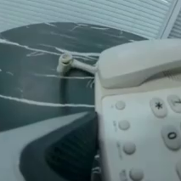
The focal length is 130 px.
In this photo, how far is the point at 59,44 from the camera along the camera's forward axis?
326 millimetres

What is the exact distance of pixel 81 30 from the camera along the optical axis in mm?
405

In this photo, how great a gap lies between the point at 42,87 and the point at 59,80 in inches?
1.33

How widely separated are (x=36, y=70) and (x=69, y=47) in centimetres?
10.8

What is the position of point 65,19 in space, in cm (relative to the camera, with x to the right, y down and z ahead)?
(-13.8, -32.0, 58.3)

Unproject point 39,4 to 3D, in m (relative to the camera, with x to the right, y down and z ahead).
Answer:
(-0.272, -0.372, 0.551)

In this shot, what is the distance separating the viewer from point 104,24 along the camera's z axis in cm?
56.2

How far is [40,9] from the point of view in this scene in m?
0.564

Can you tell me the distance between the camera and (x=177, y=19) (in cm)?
45.9

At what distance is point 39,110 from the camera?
7.88 inches

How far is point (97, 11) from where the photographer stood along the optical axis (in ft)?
1.731

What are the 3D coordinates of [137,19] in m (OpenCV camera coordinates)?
(0.206, -0.331, 0.515)

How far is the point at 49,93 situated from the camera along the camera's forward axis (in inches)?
8.80

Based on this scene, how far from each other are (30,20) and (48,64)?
0.496 metres

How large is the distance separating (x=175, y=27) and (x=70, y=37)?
0.517 metres

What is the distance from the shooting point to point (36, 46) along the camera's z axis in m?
0.306

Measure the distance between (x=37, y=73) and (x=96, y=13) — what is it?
439 mm
